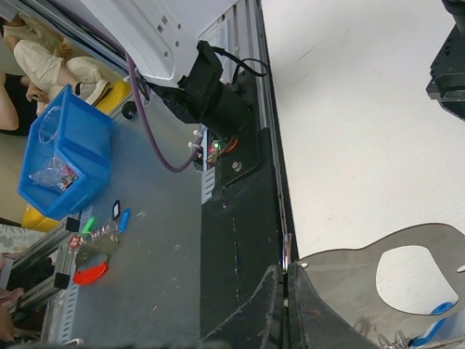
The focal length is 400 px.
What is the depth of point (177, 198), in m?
0.625
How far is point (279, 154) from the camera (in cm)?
51.6
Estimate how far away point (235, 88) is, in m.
0.608
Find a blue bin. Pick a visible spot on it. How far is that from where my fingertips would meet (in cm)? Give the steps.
Where the fingertips would meet: at (286, 274), depth ~ 14.9 cm
Blue bin: at (71, 127), depth ~ 79.2 cm
Forward = object depth - fingertip depth = 79.2 - 14.9 = 64.3 cm
Right of the fingertips ~ -43.3 cm
Down from the fingertips ~ -21.4 cm
Straight-line distance = sqrt(forward**2 + right**2 + down**2) = sqrt(64.3**2 + (-43.3)**2 + (-21.4)**2) = 80.4 cm
